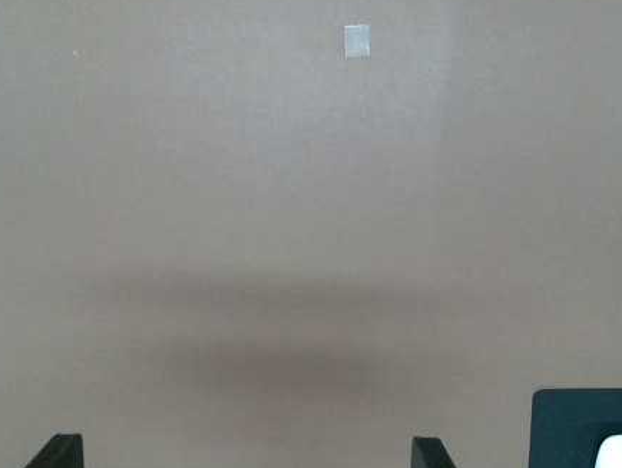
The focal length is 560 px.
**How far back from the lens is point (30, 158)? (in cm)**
55.6 centimetres

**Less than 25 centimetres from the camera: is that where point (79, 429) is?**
No

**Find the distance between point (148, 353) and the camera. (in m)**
0.588 metres

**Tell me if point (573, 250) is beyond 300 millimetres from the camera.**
Yes

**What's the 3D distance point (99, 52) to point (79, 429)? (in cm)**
40.5 centimetres

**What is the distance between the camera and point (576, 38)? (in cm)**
55.0 centimetres

